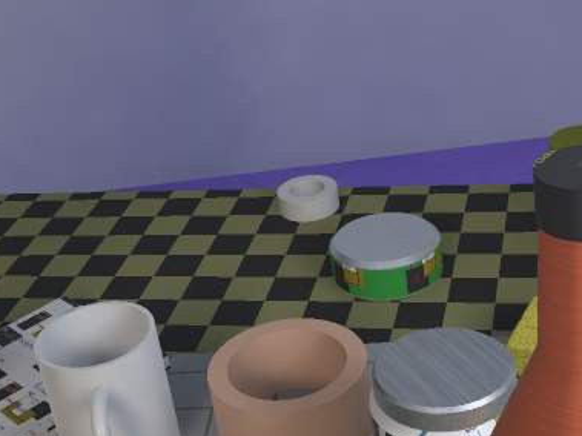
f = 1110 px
Depth-wise, of the mug at pixel 109,395 and point 152,226, the nearer is the mug at pixel 109,395.
The depth of point 192,366 is 79.1 cm.
The range from the camera to point 360,327 is 80.9 cm.
